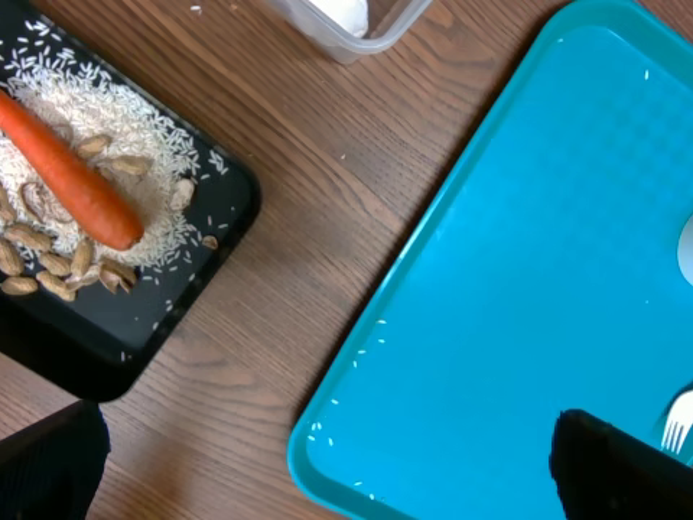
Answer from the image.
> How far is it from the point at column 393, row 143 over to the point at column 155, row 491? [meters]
0.318
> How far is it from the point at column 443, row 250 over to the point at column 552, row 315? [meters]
0.101
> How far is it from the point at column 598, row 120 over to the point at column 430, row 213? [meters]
0.136
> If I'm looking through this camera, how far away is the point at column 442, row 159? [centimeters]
32.8
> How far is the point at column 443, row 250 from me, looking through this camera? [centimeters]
33.9
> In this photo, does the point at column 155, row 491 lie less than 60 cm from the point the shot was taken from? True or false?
True
